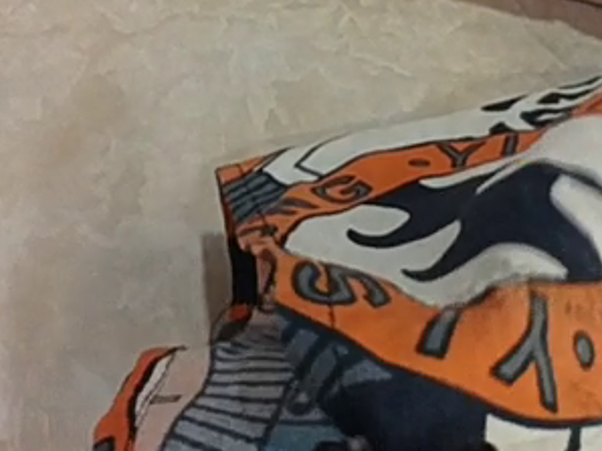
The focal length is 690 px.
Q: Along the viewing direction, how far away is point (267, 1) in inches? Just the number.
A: 14.9
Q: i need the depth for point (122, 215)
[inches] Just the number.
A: 12.1
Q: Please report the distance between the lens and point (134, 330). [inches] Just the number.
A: 11.3
